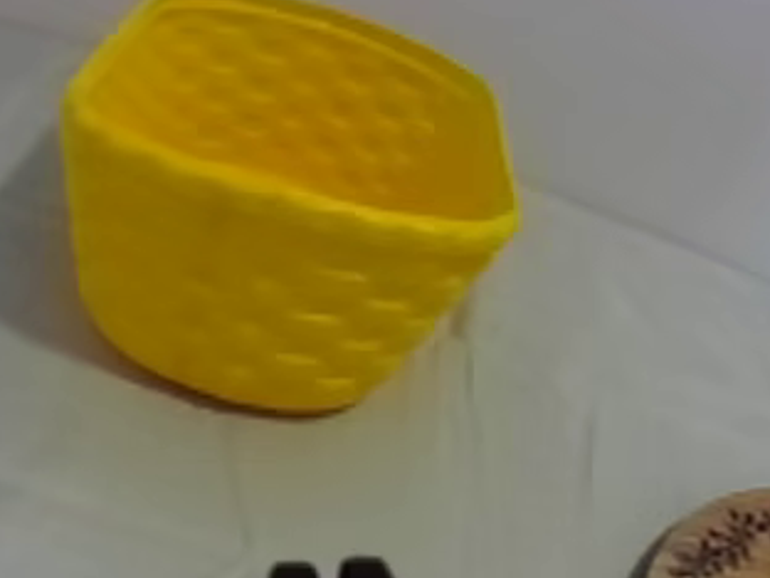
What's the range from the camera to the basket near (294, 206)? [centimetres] 33.7 centimetres
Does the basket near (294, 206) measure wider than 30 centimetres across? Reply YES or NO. NO
